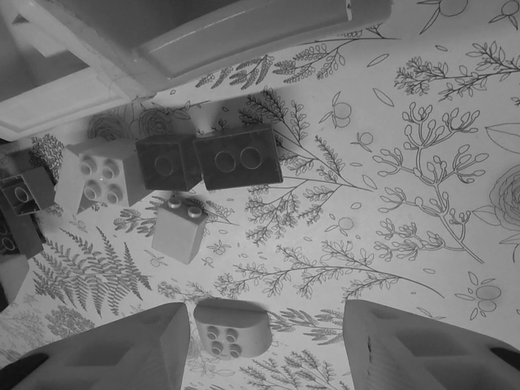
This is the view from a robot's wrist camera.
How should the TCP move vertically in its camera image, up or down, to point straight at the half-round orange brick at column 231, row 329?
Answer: down
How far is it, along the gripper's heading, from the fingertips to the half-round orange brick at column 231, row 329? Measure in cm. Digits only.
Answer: 10.6
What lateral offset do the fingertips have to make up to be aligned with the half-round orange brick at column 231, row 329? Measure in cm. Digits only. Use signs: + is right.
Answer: -2.4
